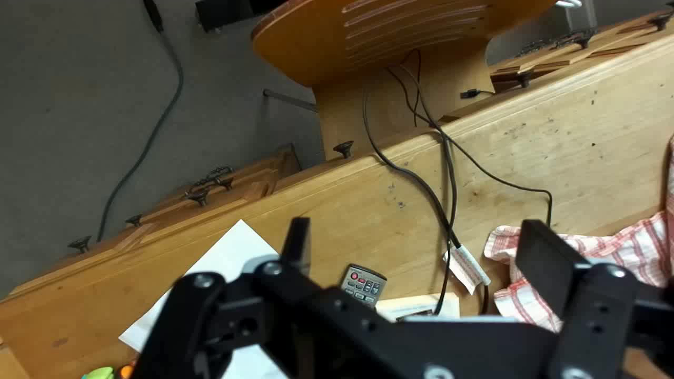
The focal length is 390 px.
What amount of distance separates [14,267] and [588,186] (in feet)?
4.973

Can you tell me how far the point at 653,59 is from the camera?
45.0cm

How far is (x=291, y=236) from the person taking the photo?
0.139m

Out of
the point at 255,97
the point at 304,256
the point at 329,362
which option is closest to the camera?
the point at 329,362

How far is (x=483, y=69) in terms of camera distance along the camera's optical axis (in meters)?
0.783

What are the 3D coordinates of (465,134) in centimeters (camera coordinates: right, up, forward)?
(14.9, 6.7, 45.2)

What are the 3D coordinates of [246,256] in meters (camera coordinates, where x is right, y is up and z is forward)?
(-0.109, -0.077, 0.460)

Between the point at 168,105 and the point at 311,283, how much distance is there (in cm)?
115.5

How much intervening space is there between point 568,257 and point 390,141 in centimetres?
37.5

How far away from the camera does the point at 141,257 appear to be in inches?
17.94

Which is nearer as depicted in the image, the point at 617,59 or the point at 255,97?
the point at 617,59

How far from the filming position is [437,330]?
9.2 cm

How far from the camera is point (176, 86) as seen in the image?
43.68 inches

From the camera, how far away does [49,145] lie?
1.122 m

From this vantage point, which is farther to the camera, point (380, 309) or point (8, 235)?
point (8, 235)

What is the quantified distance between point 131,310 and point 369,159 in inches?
13.38

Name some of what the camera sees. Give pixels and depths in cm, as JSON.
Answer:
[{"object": "desk", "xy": [363, 221], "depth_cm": 46.7}]

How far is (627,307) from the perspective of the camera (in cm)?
9.2
